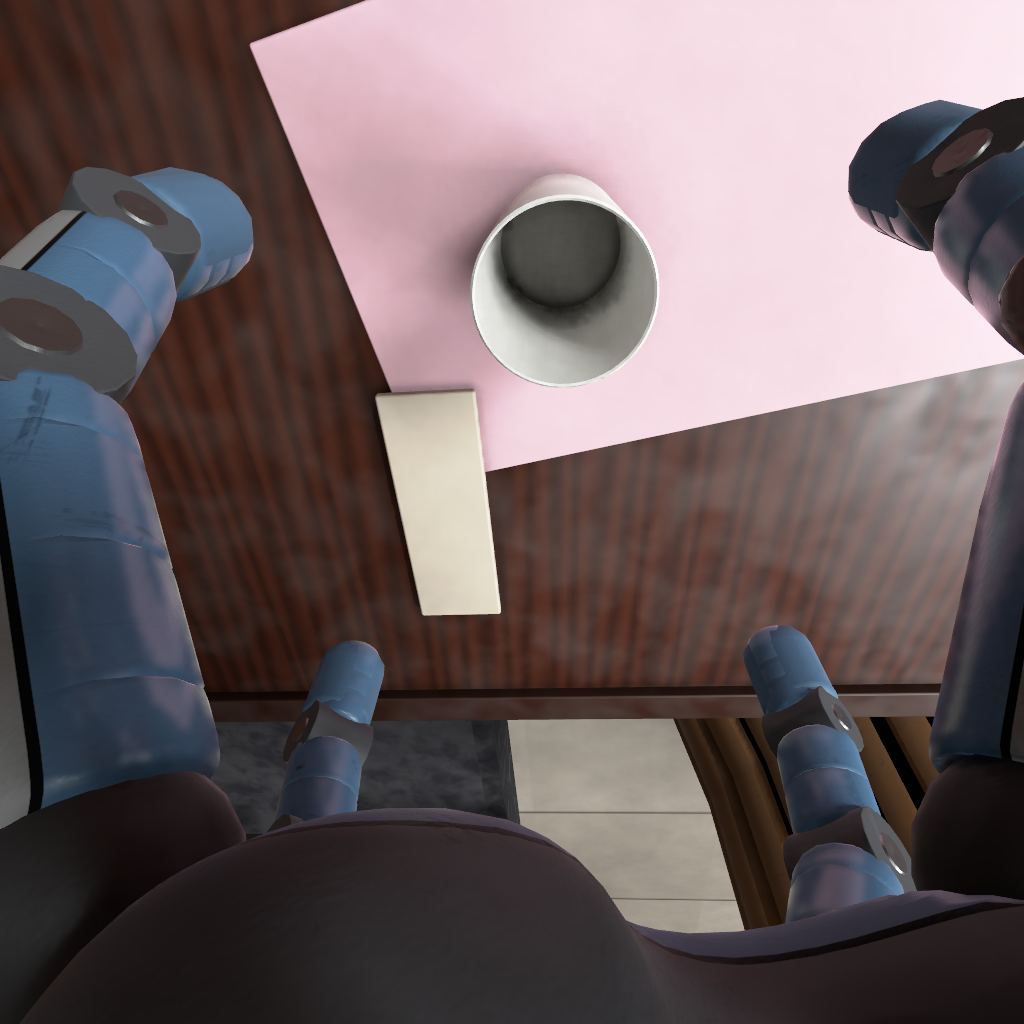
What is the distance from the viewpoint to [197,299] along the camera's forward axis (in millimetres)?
350

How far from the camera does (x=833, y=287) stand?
0.33m

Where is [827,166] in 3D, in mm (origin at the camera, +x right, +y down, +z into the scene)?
(149, -163, 297)

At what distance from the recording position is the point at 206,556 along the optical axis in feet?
1.51

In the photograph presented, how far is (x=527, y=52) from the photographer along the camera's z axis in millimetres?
277

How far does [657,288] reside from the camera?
240 millimetres

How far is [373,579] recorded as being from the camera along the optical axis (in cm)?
46.6

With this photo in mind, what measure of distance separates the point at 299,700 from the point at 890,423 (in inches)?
19.21

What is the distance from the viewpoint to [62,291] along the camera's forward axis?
8.0 cm

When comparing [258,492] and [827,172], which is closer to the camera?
[827,172]

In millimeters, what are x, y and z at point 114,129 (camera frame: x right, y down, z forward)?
(-192, -185, 304)

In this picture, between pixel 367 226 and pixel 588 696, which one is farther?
pixel 588 696

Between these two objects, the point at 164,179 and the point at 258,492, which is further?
the point at 258,492

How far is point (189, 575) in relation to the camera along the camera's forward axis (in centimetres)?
47.2

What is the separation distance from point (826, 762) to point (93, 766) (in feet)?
0.55

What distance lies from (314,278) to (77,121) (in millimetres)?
125

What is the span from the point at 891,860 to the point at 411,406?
1.007 feet

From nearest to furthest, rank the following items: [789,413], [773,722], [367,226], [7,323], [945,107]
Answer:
[7,323] < [945,107] < [773,722] < [367,226] < [789,413]

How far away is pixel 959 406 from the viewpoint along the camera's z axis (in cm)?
36.7

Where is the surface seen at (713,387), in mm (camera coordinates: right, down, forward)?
(116, -72, 364)

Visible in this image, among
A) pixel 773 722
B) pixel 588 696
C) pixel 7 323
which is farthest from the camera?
pixel 588 696

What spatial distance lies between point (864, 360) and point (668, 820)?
2.03 m
